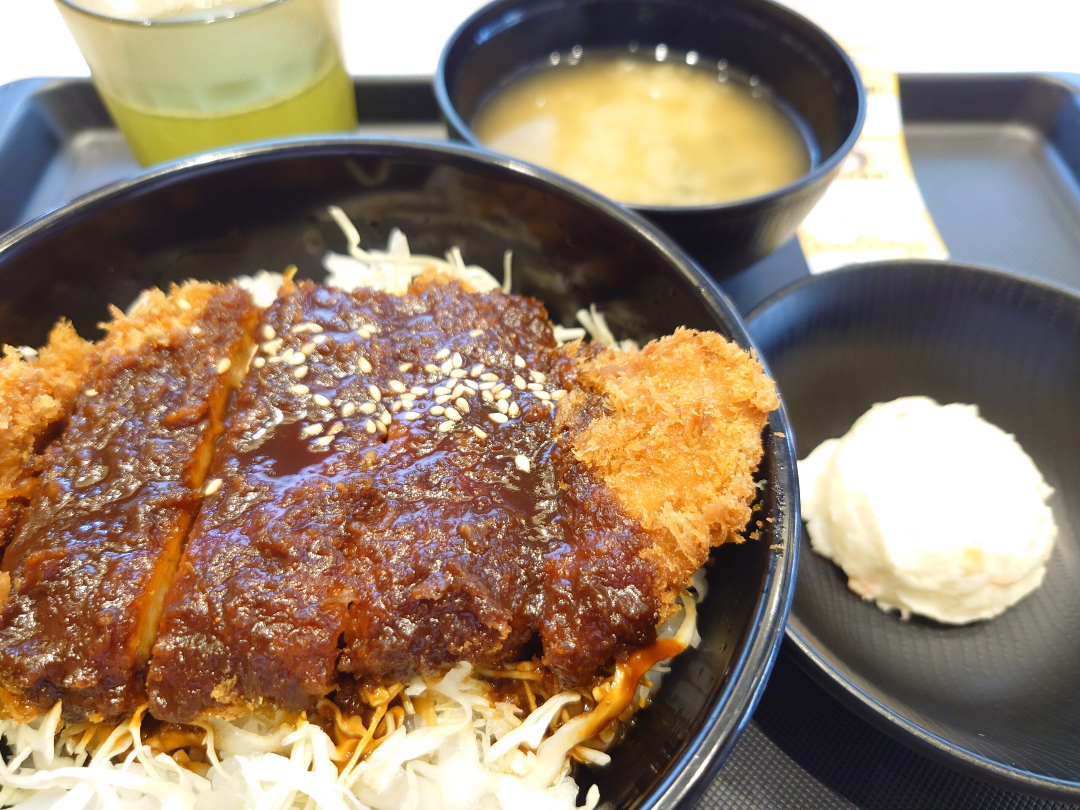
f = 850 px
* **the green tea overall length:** 0.062 meters.
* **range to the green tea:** 0.223 meters.
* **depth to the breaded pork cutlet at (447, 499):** 0.155 meters.
